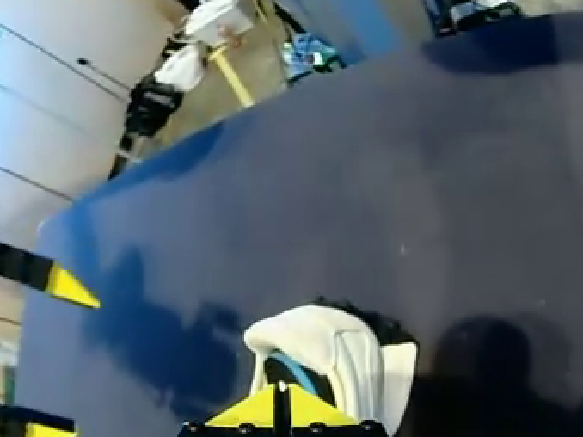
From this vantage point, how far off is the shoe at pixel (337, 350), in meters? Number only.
0.171
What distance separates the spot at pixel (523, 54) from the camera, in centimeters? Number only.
27.4
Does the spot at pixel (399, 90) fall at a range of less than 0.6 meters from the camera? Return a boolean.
True
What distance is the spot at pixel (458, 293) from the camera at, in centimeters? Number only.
24.4
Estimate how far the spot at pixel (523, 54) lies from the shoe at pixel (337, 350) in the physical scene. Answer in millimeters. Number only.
321
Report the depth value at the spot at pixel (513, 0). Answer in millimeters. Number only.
736
